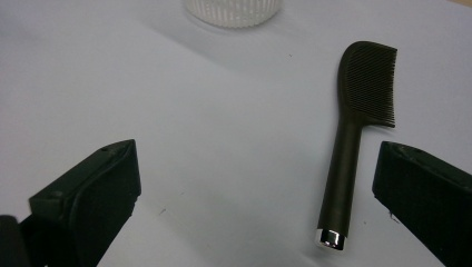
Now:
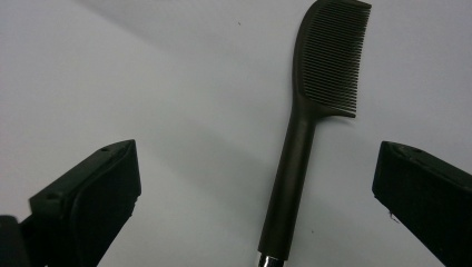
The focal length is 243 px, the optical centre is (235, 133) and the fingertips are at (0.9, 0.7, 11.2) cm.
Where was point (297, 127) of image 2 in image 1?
[346, 129]
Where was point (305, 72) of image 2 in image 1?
[349, 92]
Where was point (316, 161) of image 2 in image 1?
[363, 161]
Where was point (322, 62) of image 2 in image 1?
[362, 85]
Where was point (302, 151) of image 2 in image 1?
[353, 147]
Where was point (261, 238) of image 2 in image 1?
[319, 218]
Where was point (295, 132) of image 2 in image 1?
[344, 133]
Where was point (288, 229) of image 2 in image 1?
[347, 210]
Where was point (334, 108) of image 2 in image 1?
[375, 119]
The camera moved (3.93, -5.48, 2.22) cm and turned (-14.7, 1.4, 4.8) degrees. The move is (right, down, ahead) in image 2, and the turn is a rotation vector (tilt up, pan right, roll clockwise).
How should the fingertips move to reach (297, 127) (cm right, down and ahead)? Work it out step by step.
In image 1: (346, 129)
Lens distortion: small
With the camera's turn undone = (346, 129) rotated by (14.7, -1.4, -4.8) degrees = (340, 56)
Parallax in y = 56 - 127 = -71 px
Pixels from centre = 56 - 133 = -77 px
Depth = (focal length × move down - pixels from centre × move ahead) / parallax = (243 × (-5.48) - (-77) × 2.22) / (-71) = (-1331.64 - (-170.94)) / (-71) = -1160.7 / (-71) = 16.3 cm
Right of the camera = (x - centre x) × depth / focal length = (297 - 235) × 16.3 / 243 = 4.2 cm
Down from the camera = (y - centre y) × depth / focal length = (127 - 133) × 16.3 / 243 = -0.4 cm
From the fingertips = (right, down, depth) - fingertips = (4.2, -0.4, 16.3) - (0.9, 0.7, 11.2) = (3.3, -1.1, 5.1) cm
Between the fingers? no
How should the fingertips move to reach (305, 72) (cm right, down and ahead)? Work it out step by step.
In image 1: (349, 92)
Lens distortion: small
With the camera's turn undone = (349, 92) rotated by (14.7, -1.4, -4.8) degrees = (344, 14)
Parallax in y = 14 - 72 = -58 px
Pixels from centre = 14 - 133 = -119 px
Depth = (focal length × move down - pixels from centre × move ahead) / parallax = (243 × (-5.48) - (-119) × 2.22) / (-58) = (-1331.64 - (-264.18)) / (-58) = -1067.46 / (-58) = 18.4 cm
Right of the camera = (x - centre x) × depth / focal length = (305 - 235) × 18.4 / 243 = 5.3 cm
Down from the camera = (y - centre y) × depth / focal length = (72 - 133) × 18.4 / 243 = -4.6 cm
From the fingertips = (right, down, depth) - fingertips = (5.3, -4.6, 18.4) - (0.9, 0.7, 11.2) = (4.4, -5.3, 7.2) cm
Between the fingers? no
